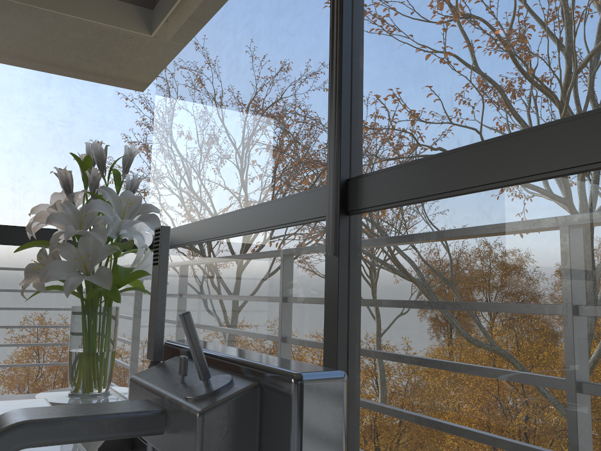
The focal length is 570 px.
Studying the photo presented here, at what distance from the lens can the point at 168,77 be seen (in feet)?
16.6

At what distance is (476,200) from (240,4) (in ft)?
7.96

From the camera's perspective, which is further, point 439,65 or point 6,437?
point 439,65

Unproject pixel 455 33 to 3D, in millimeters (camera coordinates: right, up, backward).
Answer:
(774, 963, -2826)

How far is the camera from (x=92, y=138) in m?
5.46

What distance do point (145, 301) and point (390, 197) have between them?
3945 millimetres

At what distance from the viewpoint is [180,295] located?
628 centimetres

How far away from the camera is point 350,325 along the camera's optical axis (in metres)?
4.40

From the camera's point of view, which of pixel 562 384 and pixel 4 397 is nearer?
pixel 562 384

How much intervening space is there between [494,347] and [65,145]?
9.53 m

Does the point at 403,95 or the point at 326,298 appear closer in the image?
the point at 326,298

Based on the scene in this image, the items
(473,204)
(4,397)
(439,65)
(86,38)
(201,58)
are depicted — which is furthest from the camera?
(86,38)

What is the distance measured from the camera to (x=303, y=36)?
3567mm

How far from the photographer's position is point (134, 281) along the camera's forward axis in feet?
6.46

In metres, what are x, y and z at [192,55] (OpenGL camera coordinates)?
(-0.89, 1.40, -4.65)

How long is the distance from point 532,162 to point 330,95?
2.15 ft

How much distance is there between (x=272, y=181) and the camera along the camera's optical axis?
62.7 ft

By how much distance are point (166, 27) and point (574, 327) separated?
6.06 m

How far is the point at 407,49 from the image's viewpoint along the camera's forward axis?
9.85ft

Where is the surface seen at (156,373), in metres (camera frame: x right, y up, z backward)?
(-0.19, -0.19, -0.73)

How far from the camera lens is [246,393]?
1.86 feet

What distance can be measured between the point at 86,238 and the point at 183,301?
15.3 feet

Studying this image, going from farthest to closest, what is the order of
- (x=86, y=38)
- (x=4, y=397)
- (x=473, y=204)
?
(x=86, y=38) → (x=4, y=397) → (x=473, y=204)
